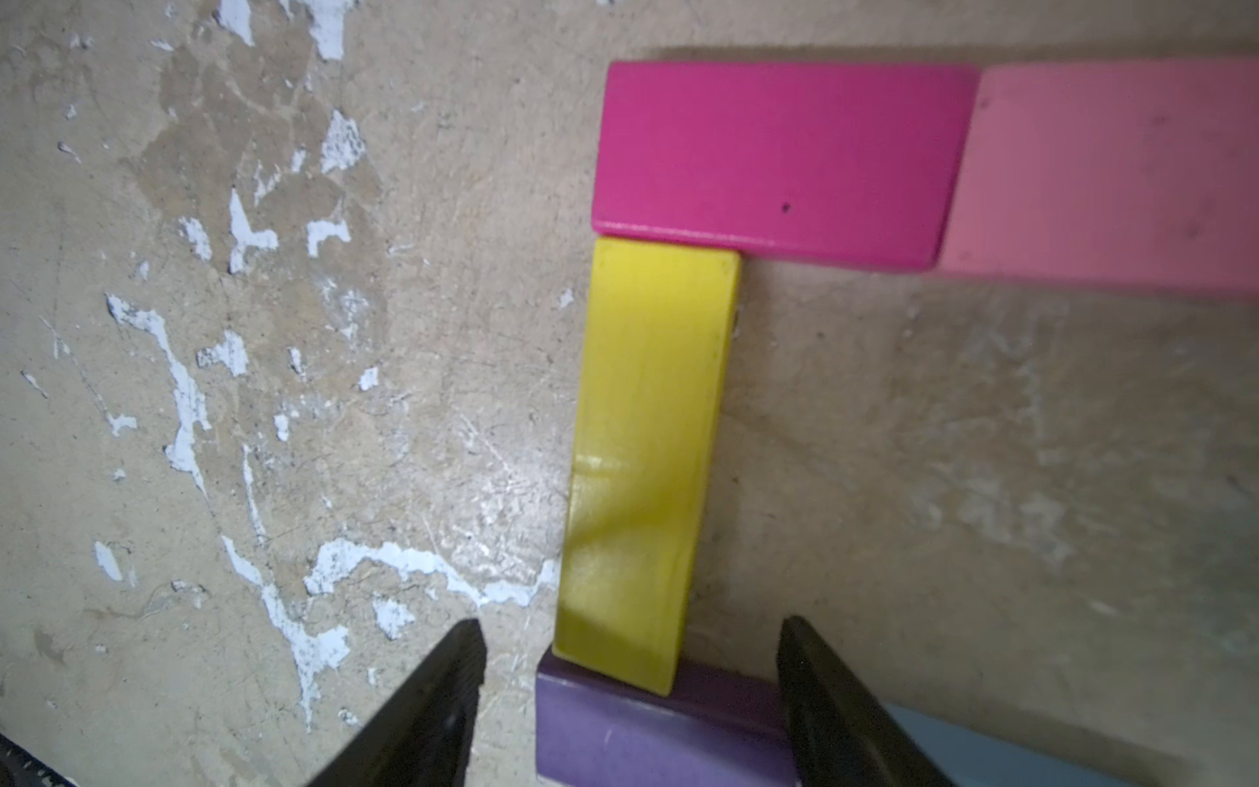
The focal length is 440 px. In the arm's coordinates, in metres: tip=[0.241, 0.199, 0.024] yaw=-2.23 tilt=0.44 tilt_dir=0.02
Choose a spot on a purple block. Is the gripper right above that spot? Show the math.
Purple block: pixel (655, 728)
Where the gripper would land: (632, 636)
Error right in the picture ≈ 0.005 m
Error up in the picture ≈ -0.020 m
Picture right, in the arm's axes = (cos(yaw), sin(yaw)) = (cos(-2.23), sin(-2.23)) = (-0.612, -0.790)
Picture up, in the arm's axes = (-sin(yaw), cos(yaw)) = (0.790, -0.612)
Move = error right * picture right + error up * picture up = 0.005 * (-0.612, -0.790) + (-0.020) * (0.790, -0.612) = (-0.019, 0.008) m
New position = tip + move = (0.241, 0.199) + (-0.019, 0.008) = (0.222, 0.207) m
Length of the move = sqrt((-0.019)^2 + 0.008^2) = 0.021 m
Lined up (within 0.02 m)? 0.021 >= 0.02, so no
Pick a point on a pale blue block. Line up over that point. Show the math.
Pale blue block: pixel (989, 749)
Where the gripper would land: (632, 636)
Error right in the picture ≈ 0.073 m
Error up in the picture ≈ -0.017 m
Picture right, in the arm's axes = (cos(yaw), sin(yaw)) = (cos(-2.23), sin(-2.23)) = (-0.612, -0.790)
Picture up, in the arm's axes = (-sin(yaw), cos(yaw)) = (0.790, -0.612)
Move = error right * picture right + error up * picture up = 0.073 * (-0.612, -0.790) + (-0.017) * (0.790, -0.612) = (-0.058, -0.047) m
New position = tip + move = (0.241, 0.199) + (-0.058, -0.047) = (0.183, 0.152) m
Length of the move = sqrt((-0.058)^2 + (-0.047)^2) = 0.075 m
Already lined up (within 0.02 m)? 0.075 >= 0.02, so no
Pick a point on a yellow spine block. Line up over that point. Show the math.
Yellow spine block: pixel (646, 462)
Where the gripper would land: (632, 636)
Error right in the picture ≈ 0.003 m
Error up in the picture ≈ 0.037 m
Picture right, in the arm's axes = (cos(yaw), sin(yaw)) = (cos(-2.23), sin(-2.23)) = (-0.612, -0.790)
Picture up, in the arm's axes = (-sin(yaw), cos(yaw)) = (0.790, -0.612)
Move = error right * picture right + error up * picture up = 0.003 * (-0.612, -0.790) + 0.037 * (0.790, -0.612) = (0.027, -0.025) m
New position = tip + move = (0.241, 0.199) + (0.027, -0.025) = (0.268, 0.174) m
Length of the move = sqrt(0.027^2 + (-0.025)^2) = 0.037 m
Already lined up (within 0.02 m)? 0.037 >= 0.02, so no
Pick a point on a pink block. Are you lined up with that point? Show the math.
Pink block: pixel (1119, 170)
Where the gripper would land: (632, 636)
Error right in the picture ≈ 0.073 m
Error up in the picture ≈ 0.084 m
Picture right, in the arm's axes = (cos(yaw), sin(yaw)) = (cos(-2.23), sin(-2.23)) = (-0.612, -0.790)
Picture up, in the arm's axes = (-sin(yaw), cos(yaw)) = (0.790, -0.612)
Move = error right * picture right + error up * picture up = 0.073 * (-0.612, -0.790) + 0.084 * (0.790, -0.612) = (0.022, -0.109) m
New position = tip + move = (0.241, 0.199) + (0.022, -0.109) = (0.263, 0.090) m
Length of the move = sqrt(0.022^2 + (-0.109)^2) = 0.111 m
Lined up (within 0.02 m)? 0.111 >= 0.02, so no
